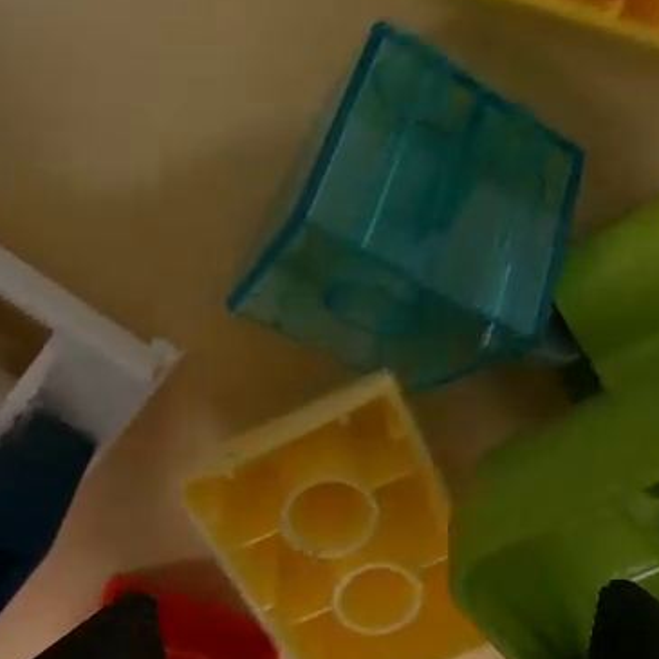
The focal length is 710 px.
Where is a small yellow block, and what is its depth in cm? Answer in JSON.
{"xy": [322, 506], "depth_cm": 9.8}
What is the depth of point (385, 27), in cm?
8.1
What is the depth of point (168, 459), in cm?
11.4
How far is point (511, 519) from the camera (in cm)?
7.9
